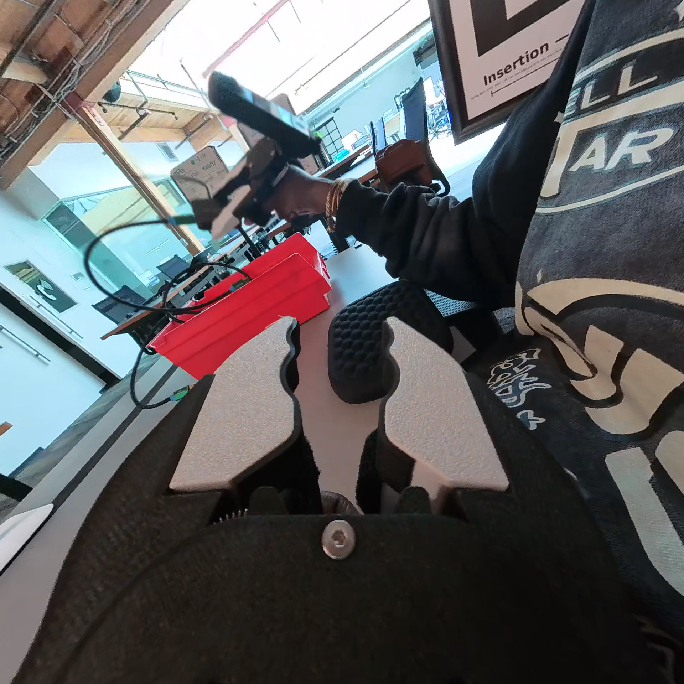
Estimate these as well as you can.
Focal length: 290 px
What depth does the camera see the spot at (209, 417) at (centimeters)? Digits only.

7.8

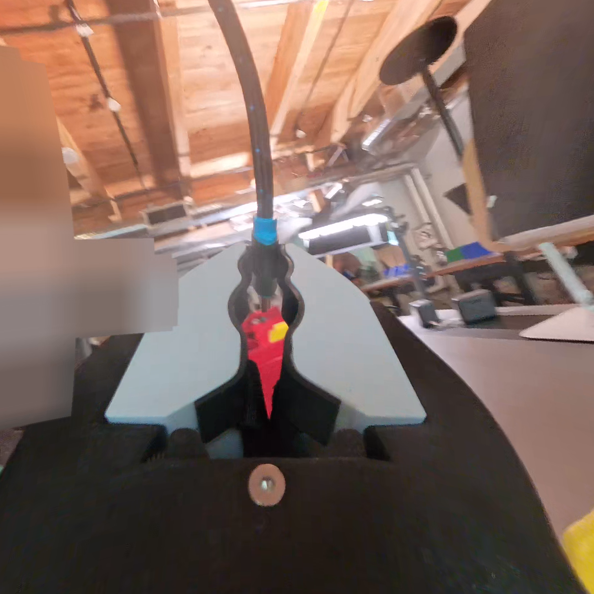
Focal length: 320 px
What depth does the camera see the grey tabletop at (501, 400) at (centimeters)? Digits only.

40.6

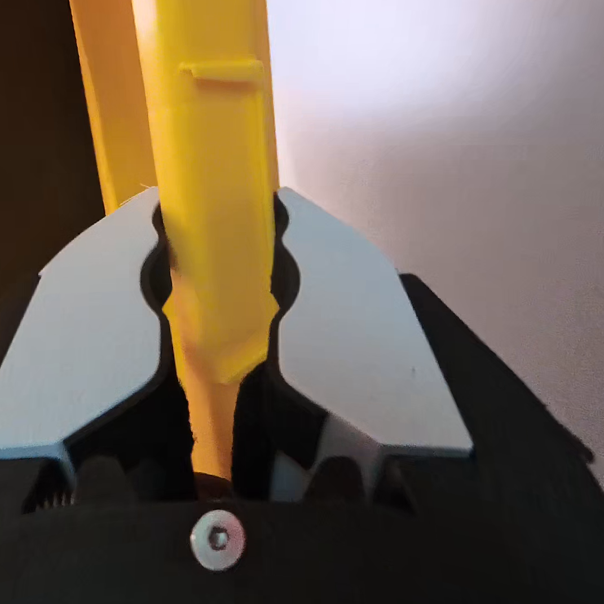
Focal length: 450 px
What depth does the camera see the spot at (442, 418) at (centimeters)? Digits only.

7.4

